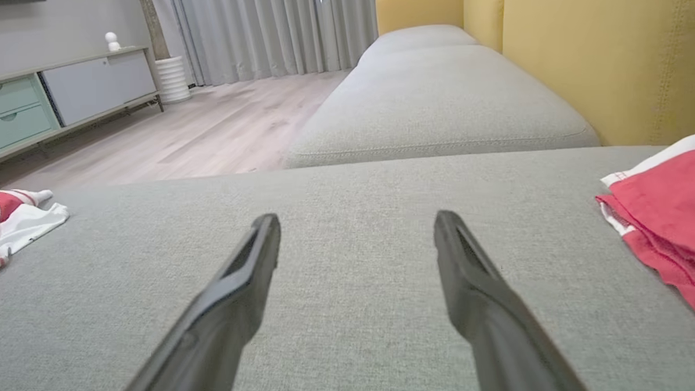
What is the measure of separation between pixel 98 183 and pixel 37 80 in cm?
84.4

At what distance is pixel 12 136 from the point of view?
1.920m

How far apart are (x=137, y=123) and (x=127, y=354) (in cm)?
296.6

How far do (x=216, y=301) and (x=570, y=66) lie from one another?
0.912 meters

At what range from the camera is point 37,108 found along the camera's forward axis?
2.050m

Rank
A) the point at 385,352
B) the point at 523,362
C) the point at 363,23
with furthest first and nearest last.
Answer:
the point at 363,23
the point at 385,352
the point at 523,362

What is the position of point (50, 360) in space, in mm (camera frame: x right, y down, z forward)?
(-198, 111, 253)

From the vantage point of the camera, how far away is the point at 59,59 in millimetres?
2541

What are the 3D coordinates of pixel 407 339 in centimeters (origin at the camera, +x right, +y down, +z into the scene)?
(3.5, 8.5, 22.5)

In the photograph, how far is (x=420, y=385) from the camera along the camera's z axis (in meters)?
0.201

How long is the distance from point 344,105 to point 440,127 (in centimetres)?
27.0

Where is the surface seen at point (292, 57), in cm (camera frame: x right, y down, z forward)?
(-53.6, -135.3, 376.7)

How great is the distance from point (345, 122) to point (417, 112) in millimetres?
139

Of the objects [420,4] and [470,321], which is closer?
[470,321]

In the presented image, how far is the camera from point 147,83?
113.27 inches

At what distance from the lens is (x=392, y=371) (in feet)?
0.690

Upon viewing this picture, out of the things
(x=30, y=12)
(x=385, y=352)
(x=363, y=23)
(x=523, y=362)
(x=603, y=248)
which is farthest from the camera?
(x=363, y=23)

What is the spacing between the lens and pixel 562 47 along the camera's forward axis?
0.829 meters

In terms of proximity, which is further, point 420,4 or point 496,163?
point 420,4

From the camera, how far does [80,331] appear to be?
27.1cm

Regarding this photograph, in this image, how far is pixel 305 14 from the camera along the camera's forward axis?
3.583 m

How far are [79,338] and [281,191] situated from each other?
0.225 metres

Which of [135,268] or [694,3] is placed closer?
[135,268]
